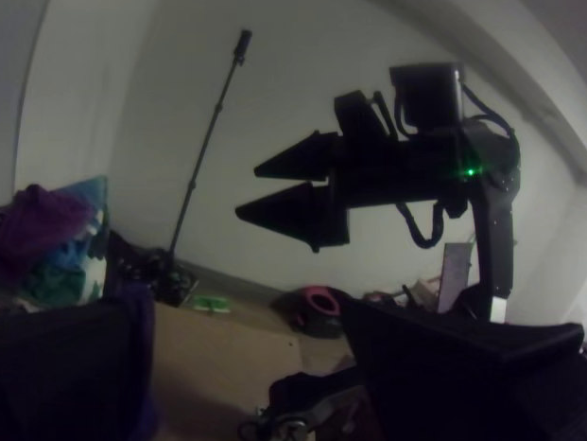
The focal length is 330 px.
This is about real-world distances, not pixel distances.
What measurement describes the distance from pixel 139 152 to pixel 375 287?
179.9cm

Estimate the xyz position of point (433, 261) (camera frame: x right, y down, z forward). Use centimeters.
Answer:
(103.8, 29.5, 223.7)

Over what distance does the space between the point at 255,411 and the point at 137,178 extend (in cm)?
166.1

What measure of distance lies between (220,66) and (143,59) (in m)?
0.439

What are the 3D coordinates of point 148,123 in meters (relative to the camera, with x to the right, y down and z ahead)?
(-0.801, -0.554, 1.651)

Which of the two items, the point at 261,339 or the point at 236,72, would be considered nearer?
the point at 261,339

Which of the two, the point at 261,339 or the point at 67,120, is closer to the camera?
the point at 261,339

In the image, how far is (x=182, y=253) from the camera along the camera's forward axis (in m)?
1.986

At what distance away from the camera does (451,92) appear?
0.784 feet

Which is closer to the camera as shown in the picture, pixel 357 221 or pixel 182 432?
pixel 182 432

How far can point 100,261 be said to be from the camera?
16.53 inches

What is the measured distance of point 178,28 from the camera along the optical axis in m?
1.447

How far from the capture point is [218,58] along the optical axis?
1550 millimetres

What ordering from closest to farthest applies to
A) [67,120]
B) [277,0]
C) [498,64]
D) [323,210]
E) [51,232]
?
[323,210] → [51,232] → [67,120] → [277,0] → [498,64]

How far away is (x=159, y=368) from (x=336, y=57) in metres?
1.674

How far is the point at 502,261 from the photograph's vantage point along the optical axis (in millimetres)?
328

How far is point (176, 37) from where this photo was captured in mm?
1466

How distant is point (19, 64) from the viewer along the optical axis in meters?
0.544

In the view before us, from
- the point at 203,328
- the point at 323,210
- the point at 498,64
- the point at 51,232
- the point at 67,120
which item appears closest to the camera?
the point at 323,210

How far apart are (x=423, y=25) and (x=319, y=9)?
0.650 metres

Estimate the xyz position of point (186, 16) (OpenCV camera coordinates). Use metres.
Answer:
(-0.527, -1.094, 1.424)

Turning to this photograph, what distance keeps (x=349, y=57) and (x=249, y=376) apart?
1641mm

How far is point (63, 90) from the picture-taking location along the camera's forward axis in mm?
853
